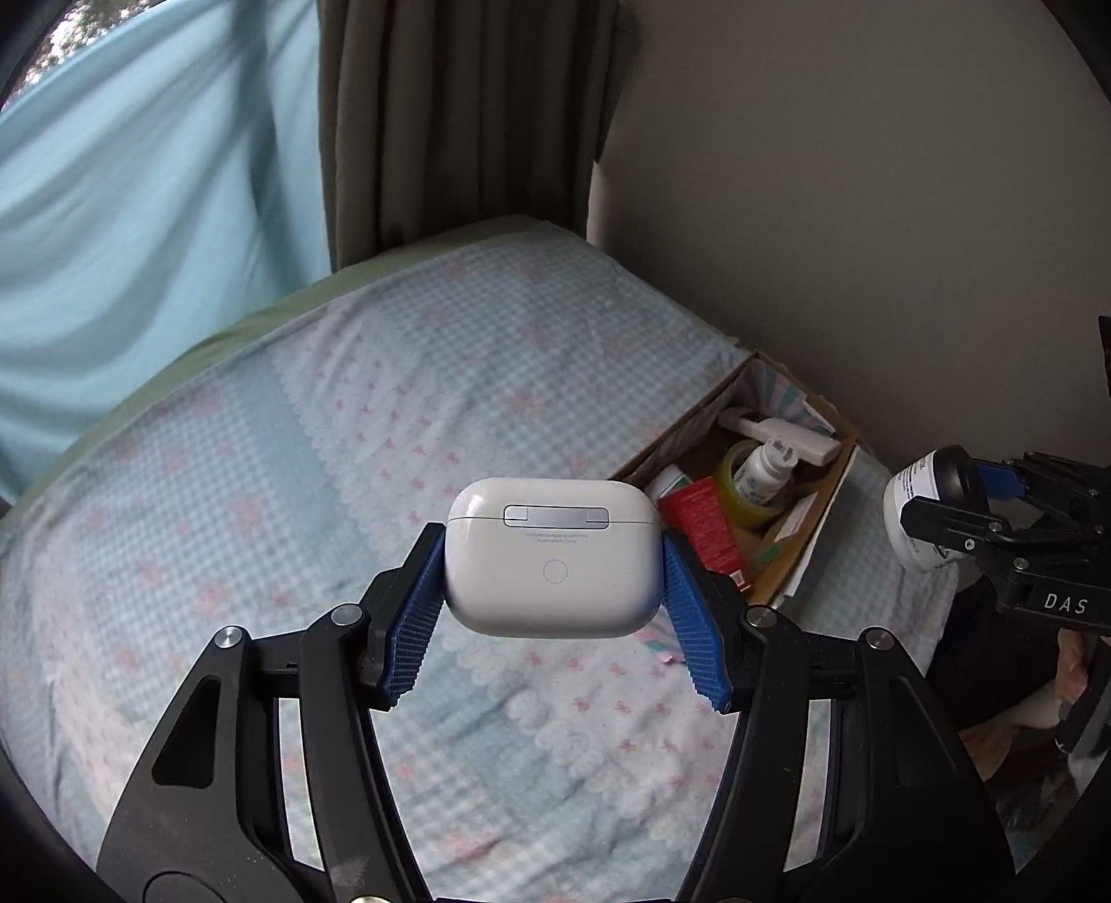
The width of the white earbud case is 5.4 cm.
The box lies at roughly 49.7 cm from the camera.
